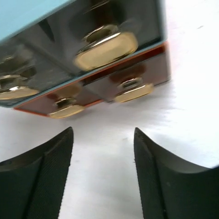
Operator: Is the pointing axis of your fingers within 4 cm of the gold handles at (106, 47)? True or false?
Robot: False.
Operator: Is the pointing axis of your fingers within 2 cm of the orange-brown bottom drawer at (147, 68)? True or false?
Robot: False.
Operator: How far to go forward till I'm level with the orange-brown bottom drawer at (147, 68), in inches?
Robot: 2.2 in.
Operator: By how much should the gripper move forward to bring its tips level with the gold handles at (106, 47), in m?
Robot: 0.015 m.
